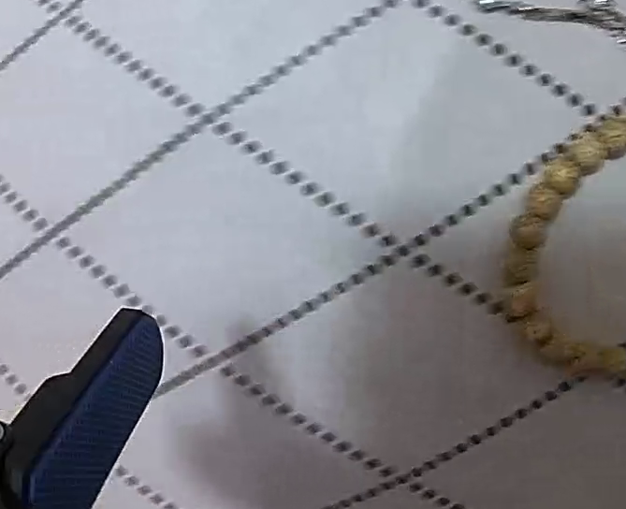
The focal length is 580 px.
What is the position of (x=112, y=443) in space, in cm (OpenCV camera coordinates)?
(-3.7, 3.6, 9.8)

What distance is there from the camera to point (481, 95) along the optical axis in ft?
0.456

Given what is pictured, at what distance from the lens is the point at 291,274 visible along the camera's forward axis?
0.507ft

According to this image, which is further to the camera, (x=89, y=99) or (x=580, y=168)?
(x=89, y=99)

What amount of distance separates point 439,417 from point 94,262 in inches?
4.26

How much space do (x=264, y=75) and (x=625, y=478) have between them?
15.8 cm

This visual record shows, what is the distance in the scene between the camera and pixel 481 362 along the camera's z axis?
5.86 inches

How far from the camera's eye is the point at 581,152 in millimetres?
135

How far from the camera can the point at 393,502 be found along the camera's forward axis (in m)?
0.159

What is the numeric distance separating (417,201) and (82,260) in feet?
0.330

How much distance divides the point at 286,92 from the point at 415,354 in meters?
0.078

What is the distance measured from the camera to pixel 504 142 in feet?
0.458

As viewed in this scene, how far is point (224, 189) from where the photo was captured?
15.4 cm

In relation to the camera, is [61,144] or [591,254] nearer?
[591,254]

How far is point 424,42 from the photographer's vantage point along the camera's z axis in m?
0.140

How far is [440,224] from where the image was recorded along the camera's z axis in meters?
0.145

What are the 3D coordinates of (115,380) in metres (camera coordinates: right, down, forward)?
(-0.036, 0.024, 0.100)

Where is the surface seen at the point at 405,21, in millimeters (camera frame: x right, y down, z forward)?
(24, -60, 140)

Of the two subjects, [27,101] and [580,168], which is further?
[27,101]

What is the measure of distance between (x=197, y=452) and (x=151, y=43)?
121 millimetres

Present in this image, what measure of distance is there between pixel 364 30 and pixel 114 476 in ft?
0.526
